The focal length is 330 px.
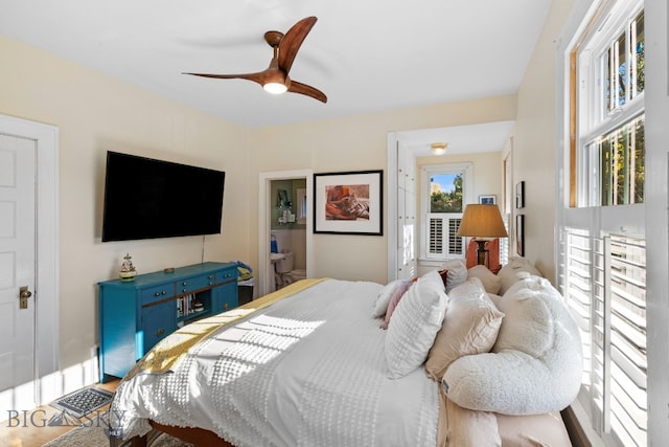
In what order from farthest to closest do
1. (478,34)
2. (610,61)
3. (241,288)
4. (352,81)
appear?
(241,288) > (352,81) > (478,34) > (610,61)

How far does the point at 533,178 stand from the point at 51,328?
382 cm

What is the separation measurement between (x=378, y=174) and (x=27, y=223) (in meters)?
3.25

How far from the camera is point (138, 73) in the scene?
9.48ft

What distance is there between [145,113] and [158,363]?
258cm

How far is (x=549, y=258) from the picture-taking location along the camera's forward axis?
1969 mm

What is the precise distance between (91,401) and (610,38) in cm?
388

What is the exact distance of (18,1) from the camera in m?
1.95

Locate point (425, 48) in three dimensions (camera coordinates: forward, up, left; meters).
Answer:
(2.51, 1.34, -0.70)

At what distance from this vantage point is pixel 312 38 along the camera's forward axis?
7.72ft

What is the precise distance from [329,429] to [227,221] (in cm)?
344

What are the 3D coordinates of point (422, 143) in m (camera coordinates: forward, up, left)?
(4.52, 1.10, -1.22)

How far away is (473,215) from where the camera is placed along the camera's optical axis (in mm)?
2824

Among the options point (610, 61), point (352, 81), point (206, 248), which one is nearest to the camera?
point (610, 61)

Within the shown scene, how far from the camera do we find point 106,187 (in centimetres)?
275

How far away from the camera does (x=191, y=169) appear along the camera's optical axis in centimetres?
353

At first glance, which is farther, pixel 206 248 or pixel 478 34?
pixel 206 248

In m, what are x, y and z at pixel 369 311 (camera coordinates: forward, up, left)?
(2.33, -0.63, -0.25)

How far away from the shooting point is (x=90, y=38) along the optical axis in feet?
7.65

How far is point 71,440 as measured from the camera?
2068 mm

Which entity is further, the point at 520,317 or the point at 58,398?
the point at 58,398

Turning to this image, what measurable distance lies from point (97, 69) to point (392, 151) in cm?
297

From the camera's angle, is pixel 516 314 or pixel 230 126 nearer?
pixel 516 314
